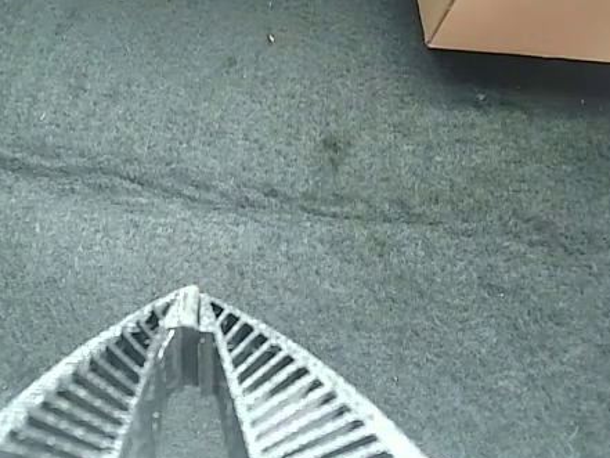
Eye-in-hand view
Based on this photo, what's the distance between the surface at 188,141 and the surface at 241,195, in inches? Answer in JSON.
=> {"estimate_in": 1.0}
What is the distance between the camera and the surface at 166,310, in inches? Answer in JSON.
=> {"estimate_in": 4.5}
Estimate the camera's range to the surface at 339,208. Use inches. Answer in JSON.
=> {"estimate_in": 8.1}
